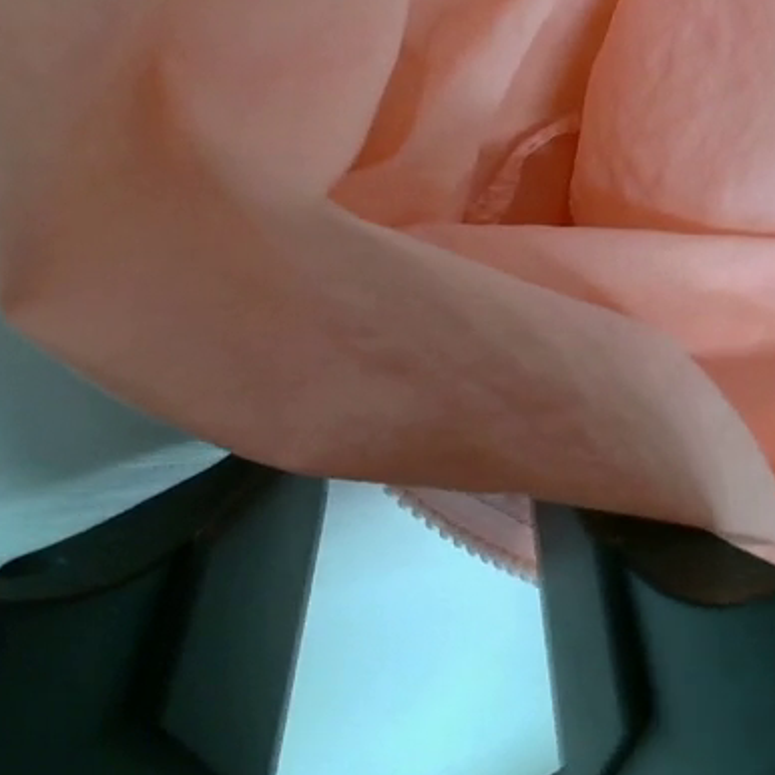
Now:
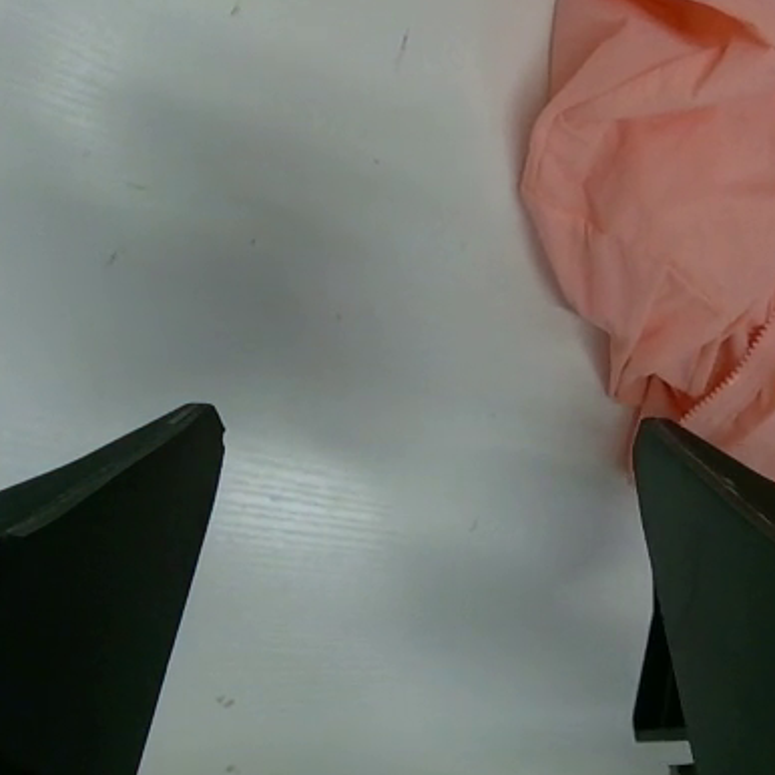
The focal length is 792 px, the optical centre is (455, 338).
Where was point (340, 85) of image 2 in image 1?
out of view
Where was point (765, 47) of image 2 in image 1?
out of view
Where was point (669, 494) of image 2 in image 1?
on the gripper
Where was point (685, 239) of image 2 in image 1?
out of view
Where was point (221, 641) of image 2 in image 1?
out of view
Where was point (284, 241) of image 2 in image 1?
out of view
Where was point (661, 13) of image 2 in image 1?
out of view
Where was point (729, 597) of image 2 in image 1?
on the gripper
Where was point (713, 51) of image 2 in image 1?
out of view
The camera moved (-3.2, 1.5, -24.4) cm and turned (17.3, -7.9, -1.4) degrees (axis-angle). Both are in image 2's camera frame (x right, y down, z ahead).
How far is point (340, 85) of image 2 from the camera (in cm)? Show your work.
Match in image 1: out of view, so can't triangulate
Depth by eye ≈ 29.9 cm
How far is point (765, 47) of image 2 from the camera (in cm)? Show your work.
Match in image 1: out of view, so can't triangulate
Depth by eye ≈ 31.4 cm
